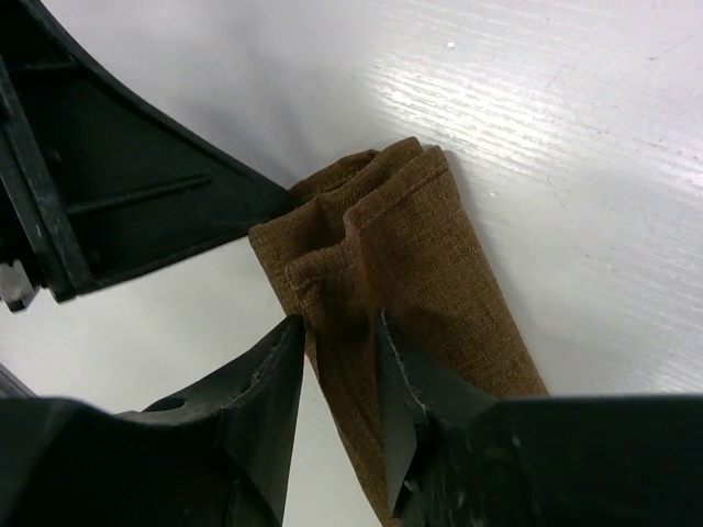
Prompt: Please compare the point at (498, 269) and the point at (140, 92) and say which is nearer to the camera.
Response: The point at (498, 269) is nearer.

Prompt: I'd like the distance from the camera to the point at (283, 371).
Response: I'd say 10.5 centimetres.

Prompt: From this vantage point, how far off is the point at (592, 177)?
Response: Somewhere near 15.4 centimetres.

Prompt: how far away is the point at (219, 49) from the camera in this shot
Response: Depth: 21.7 centimetres.

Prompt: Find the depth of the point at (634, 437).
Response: Its depth is about 3.2 centimetres.

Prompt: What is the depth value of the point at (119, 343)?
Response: I'd say 28.8 centimetres.

